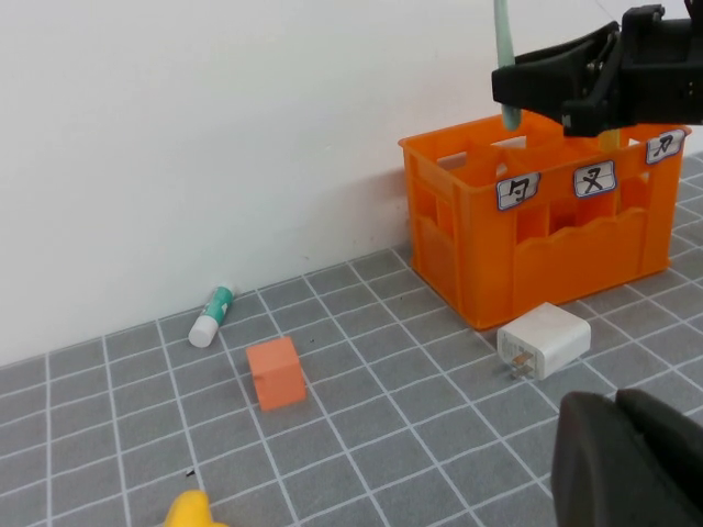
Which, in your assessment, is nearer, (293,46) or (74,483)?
(74,483)

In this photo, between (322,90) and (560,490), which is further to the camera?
(322,90)

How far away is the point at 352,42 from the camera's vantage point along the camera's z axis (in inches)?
23.32

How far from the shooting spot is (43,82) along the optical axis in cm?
52.1

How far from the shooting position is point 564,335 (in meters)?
0.50

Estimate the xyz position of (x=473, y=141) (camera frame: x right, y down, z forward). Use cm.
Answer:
(11.8, -12.4, 62.4)

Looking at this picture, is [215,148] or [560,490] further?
[215,148]

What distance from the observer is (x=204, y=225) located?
0.62 meters

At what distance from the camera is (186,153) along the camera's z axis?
585mm

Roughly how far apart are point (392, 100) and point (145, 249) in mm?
270

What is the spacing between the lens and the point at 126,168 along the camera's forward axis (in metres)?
0.57

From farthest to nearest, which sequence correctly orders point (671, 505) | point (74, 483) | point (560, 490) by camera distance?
point (74, 483)
point (560, 490)
point (671, 505)

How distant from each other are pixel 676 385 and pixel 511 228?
0.16 m

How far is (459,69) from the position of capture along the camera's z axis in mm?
641

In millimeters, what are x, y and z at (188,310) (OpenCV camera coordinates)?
(-157, 37, 653)

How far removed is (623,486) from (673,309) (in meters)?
0.53

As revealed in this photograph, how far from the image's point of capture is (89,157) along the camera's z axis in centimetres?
55.9

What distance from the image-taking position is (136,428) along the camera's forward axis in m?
0.51

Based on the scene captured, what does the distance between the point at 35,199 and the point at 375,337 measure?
0.31 metres

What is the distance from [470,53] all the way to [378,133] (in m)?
0.12

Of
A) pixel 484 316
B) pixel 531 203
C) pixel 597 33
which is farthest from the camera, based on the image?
pixel 484 316

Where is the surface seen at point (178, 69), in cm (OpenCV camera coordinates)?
(-14.0, -16.8, 55.2)

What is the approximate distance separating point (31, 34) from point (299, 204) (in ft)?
0.87
